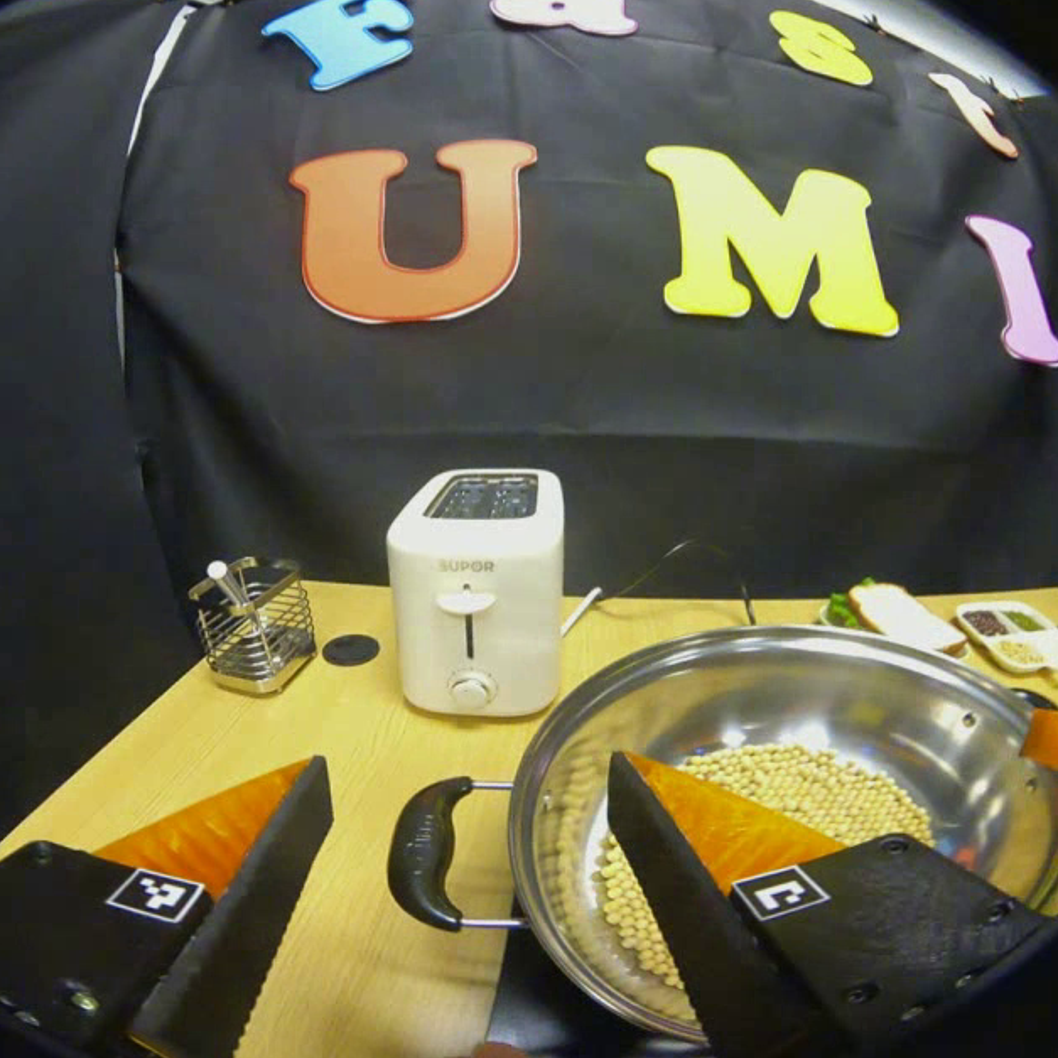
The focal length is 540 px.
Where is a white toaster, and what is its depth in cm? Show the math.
Pixel: (480, 525)
Edge pixels: (392, 592), (562, 592)
Size in pixels = 562 − 392 = 170 px
True size ≈ 11.2 cm
Depth = focal length × true size / size in pixels = 540 × 11.2 / 170 = 35.6 cm
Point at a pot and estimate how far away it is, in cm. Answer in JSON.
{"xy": [832, 689], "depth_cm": 25.8}
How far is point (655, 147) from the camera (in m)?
0.486
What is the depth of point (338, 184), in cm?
52.1
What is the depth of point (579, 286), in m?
0.567
